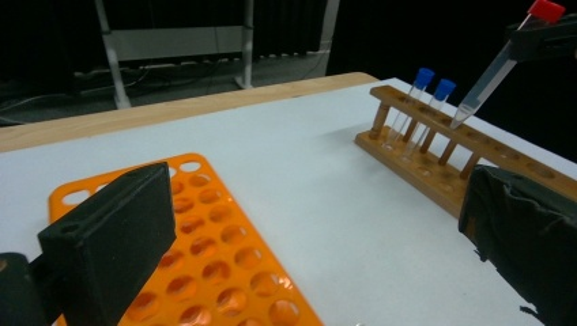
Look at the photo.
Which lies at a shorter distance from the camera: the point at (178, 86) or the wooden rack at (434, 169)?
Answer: the wooden rack at (434, 169)
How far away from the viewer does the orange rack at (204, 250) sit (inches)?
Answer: 8.1 inches
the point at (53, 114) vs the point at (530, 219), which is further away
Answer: the point at (53, 114)
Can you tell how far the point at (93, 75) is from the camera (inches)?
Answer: 74.2 inches
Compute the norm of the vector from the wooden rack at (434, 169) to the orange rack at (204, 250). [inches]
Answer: 11.8 inches
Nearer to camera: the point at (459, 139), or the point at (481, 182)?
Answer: the point at (481, 182)
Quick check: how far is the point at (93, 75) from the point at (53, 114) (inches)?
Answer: 20.1 inches
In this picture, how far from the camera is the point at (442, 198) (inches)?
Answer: 13.2 inches
